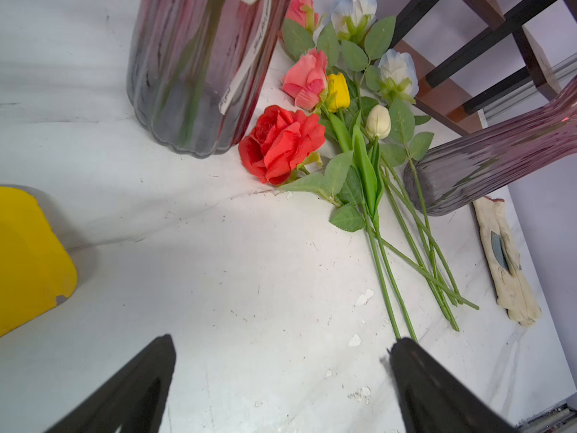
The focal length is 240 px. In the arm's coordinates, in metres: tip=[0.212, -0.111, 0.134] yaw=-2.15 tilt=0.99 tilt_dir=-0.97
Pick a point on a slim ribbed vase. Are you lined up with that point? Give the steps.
Slim ribbed vase: at (516, 151)
Going straight down, the gripper lands at: (208, 339)
Gap right in the image ≈ 0.313 m
Gap up in the image ≈ 0.193 m
Image right, in the arm's axes = (cos(yaw), sin(yaw)) = (cos(-2.15), sin(-2.15)) = (-0.547, -0.837)
Image up, in the arm's axes = (-sin(yaw), cos(yaw)) = (0.837, -0.547)
Move = gap right * image right + gap up * image up = 0.313 * (-0.547, -0.837) + 0.193 * (0.837, -0.547) = (-0.010, -0.368) m
Target = tip + move = (0.212, -0.111) + (-0.010, -0.368) = (0.202, -0.479) m
Length of the move = sqrt((-0.010)^2 + (-0.368)^2) = 0.368 m
Lined up (within 0.02 m)? 0.368 >= 0.02, so no
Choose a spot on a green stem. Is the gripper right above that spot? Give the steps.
Green stem: at (368, 221)
Going straight down, the gripper lands at: (208, 339)
Gap right in the image ≈ 0.184 m
Gap up in the image ≈ 0.125 m
Image right, in the arm's axes = (cos(yaw), sin(yaw)) = (cos(-2.15), sin(-2.15)) = (-0.547, -0.837)
Image up, in the arm's axes = (-sin(yaw), cos(yaw)) = (0.837, -0.547)
Move = gap right * image right + gap up * image up = 0.184 * (-0.547, -0.837) + 0.125 * (0.837, -0.547) = (0.004, -0.222) m
Target = tip + move = (0.212, -0.111) + (0.004, -0.222) = (0.216, -0.333) m
Length of the move = sqrt(0.004^2 + (-0.222)^2) = 0.222 m
Lined up (within 0.02 m)? 0.222 >= 0.02, so no
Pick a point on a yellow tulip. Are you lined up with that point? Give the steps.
Yellow tulip: at (339, 93)
Going straight down, the gripper lands at: (208, 339)
Gap right in the image ≈ 0.123 m
Gap up in the image ≈ 0.269 m
Image right, in the arm's axes = (cos(yaw), sin(yaw)) = (cos(-2.15), sin(-2.15)) = (-0.547, -0.837)
Image up, in the arm's axes = (-sin(yaw), cos(yaw)) = (0.837, -0.547)
Move = gap right * image right + gap up * image up = 0.123 * (-0.547, -0.837) + 0.269 * (0.837, -0.547) = (0.158, -0.250) m
Target = tip + move = (0.212, -0.111) + (0.158, -0.250) = (0.370, -0.361) m
Length of the move = sqrt(0.158^2 + (-0.250)^2) = 0.296 m
Lined up (within 0.02 m)? 0.296 >= 0.02, so no
